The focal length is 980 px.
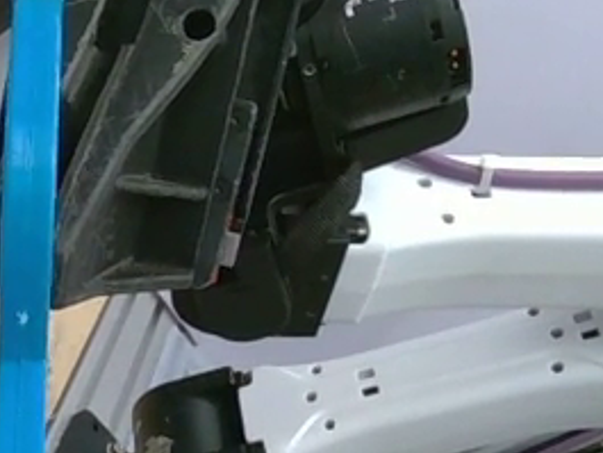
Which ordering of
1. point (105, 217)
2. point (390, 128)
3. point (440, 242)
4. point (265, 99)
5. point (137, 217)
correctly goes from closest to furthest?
point (105, 217), point (137, 217), point (265, 99), point (390, 128), point (440, 242)

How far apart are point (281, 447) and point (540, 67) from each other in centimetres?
36.3

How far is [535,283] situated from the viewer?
0.44 m

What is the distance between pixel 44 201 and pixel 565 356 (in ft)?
1.31

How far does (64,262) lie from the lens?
19.1cm

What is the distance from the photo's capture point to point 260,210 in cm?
36.2

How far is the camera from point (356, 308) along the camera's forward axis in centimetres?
41.2

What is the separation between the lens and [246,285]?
0.37 m

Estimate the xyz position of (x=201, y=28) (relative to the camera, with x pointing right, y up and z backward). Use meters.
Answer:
(-0.024, 0.046, -0.234)

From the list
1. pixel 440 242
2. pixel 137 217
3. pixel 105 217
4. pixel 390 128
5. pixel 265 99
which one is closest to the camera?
pixel 105 217

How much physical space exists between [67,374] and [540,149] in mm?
376

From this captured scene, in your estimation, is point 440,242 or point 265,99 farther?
point 440,242

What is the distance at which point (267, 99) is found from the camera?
0.889ft

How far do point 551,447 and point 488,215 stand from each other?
38.3 cm

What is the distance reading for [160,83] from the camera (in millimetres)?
219

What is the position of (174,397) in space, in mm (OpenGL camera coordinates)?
(-69, -93, -529)

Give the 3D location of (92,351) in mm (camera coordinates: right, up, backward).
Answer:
(-155, -93, -714)

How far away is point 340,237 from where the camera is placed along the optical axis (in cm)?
38.2

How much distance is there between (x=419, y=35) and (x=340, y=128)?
0.131 feet

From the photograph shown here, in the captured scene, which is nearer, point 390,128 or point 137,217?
point 137,217

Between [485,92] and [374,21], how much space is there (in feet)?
1.42

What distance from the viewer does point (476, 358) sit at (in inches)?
20.06
